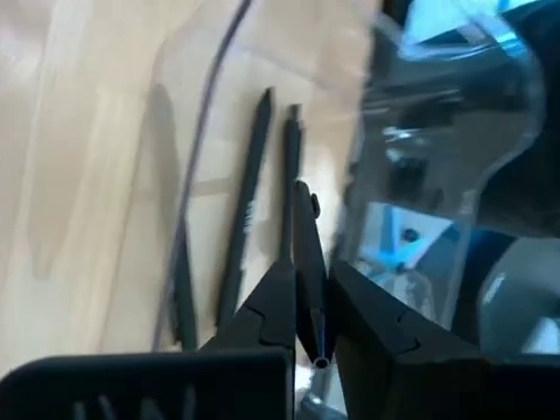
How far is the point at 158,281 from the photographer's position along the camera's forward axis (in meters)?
0.20

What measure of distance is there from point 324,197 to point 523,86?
0.414 feet

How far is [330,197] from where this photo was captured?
0.856 ft

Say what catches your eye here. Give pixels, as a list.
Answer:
- black pen [303, 228]

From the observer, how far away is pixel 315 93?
24.0 centimetres

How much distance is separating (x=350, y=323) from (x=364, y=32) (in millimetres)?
238

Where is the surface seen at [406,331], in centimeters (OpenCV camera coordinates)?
(2.2, 2.1, 6.4)

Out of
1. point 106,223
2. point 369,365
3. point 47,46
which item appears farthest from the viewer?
point 106,223

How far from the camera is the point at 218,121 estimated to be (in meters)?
0.20

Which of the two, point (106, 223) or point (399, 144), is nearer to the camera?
point (106, 223)

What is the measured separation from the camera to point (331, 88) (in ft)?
0.82

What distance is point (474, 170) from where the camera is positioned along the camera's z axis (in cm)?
22.3

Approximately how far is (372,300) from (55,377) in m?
0.06

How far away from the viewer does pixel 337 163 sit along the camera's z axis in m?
0.26

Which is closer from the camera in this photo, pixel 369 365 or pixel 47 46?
pixel 369 365

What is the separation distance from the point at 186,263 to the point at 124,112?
8.1 cm

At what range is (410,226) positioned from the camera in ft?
0.91

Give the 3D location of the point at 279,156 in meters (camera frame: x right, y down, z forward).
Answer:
(0.000, -0.032, 0.228)
